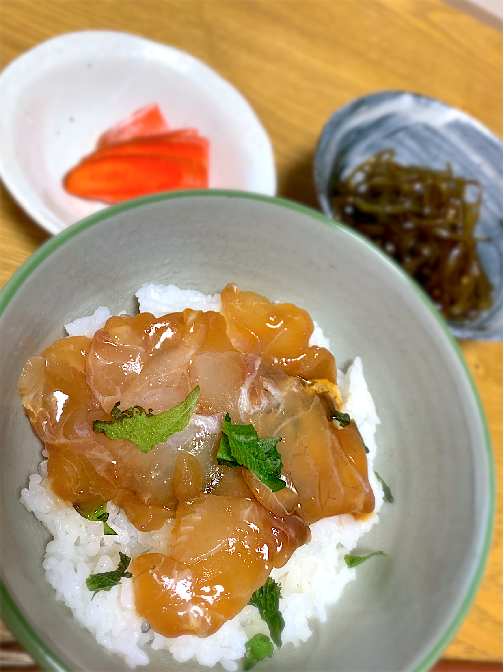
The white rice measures 10 cm across.
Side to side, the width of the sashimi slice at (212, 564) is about 3 cm.
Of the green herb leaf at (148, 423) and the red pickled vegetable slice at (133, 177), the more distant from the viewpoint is the red pickled vegetable slice.
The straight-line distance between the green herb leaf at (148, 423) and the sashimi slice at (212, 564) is 4 cm.
